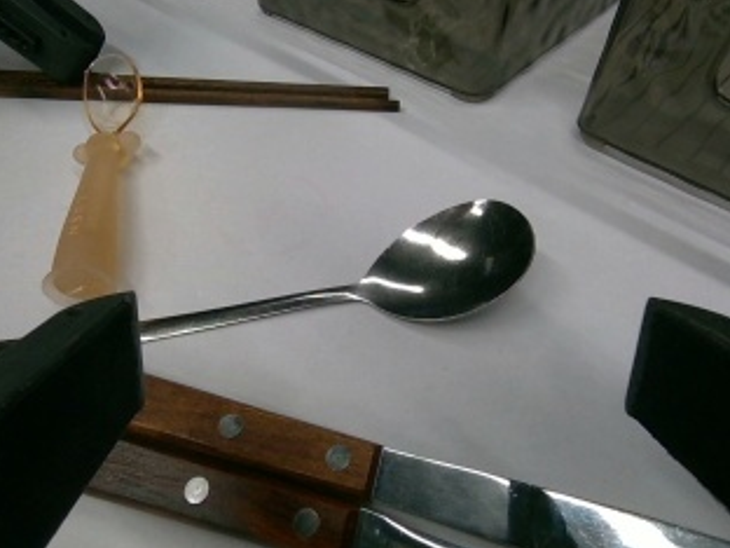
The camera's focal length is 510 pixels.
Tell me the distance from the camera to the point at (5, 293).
16.3 centimetres
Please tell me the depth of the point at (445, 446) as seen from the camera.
12.8 centimetres
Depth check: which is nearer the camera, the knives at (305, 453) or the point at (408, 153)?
the knives at (305, 453)
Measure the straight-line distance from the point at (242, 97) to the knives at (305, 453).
16.3 centimetres
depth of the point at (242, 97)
22.0 centimetres
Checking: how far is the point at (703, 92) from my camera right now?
15.8 centimetres
